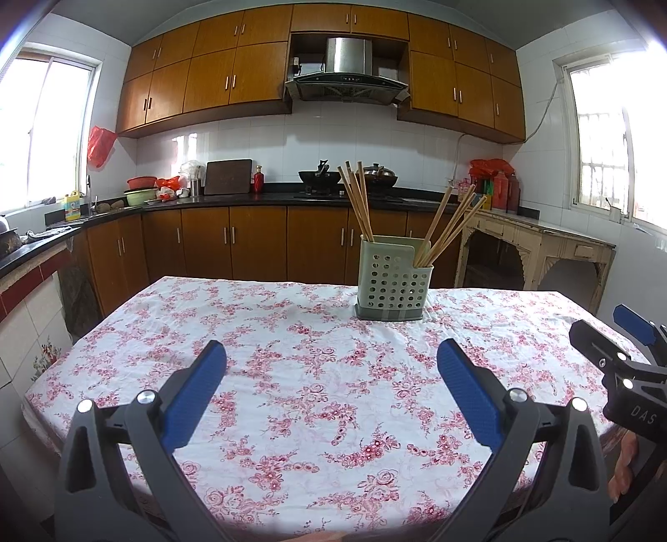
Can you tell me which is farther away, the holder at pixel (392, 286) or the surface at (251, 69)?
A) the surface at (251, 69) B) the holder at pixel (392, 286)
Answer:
A)
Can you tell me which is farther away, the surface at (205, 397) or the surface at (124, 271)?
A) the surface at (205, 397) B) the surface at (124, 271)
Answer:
B)
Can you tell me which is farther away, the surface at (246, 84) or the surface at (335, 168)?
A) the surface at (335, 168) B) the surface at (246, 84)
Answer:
A)
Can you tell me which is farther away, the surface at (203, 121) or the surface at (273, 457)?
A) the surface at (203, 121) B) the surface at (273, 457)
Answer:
A)
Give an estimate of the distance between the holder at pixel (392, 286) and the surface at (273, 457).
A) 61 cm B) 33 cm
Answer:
B)
